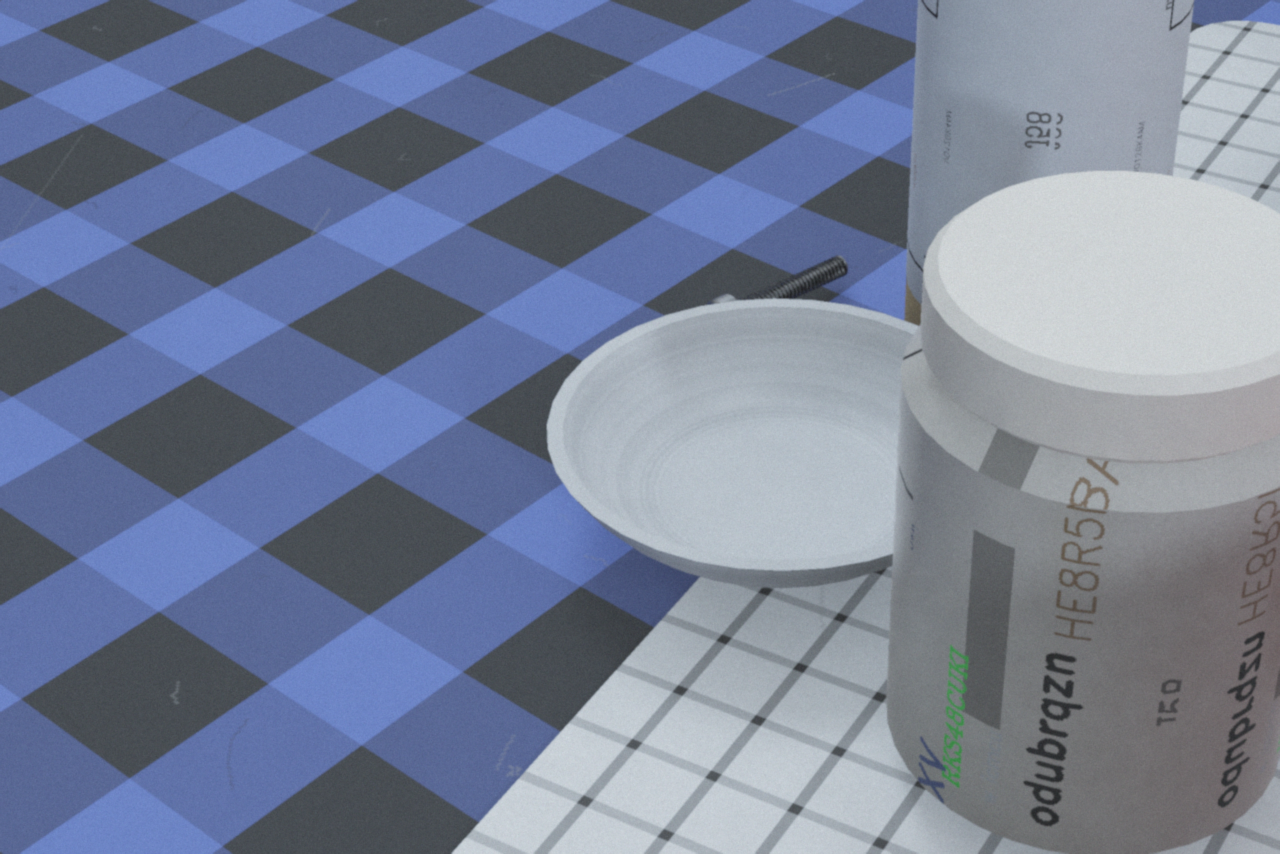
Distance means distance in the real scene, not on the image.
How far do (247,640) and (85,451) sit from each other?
7.3 centimetres

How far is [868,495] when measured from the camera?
1.433ft

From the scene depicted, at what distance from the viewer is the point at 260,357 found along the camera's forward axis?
490mm

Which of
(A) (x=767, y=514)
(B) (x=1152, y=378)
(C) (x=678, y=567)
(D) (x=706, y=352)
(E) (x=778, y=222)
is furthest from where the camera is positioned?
(E) (x=778, y=222)

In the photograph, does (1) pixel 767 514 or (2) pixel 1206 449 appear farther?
(1) pixel 767 514

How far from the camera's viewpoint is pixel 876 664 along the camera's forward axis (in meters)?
0.40

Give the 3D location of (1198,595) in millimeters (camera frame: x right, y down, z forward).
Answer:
(80, 24, 327)

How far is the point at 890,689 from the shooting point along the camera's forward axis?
37.7cm

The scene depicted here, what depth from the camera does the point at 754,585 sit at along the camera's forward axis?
0.41 meters

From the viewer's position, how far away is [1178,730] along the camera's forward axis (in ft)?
1.12

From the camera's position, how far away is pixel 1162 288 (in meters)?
0.33

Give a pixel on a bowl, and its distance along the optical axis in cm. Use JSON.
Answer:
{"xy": [742, 440], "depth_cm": 45.2}

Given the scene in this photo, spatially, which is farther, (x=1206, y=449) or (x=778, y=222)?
(x=778, y=222)

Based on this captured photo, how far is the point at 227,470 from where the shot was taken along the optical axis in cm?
45.8

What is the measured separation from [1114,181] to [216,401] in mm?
207

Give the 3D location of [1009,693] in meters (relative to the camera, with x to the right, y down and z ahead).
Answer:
(0.056, 0.040, 0.344)

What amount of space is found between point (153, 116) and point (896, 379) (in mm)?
228

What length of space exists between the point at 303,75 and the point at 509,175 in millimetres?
80
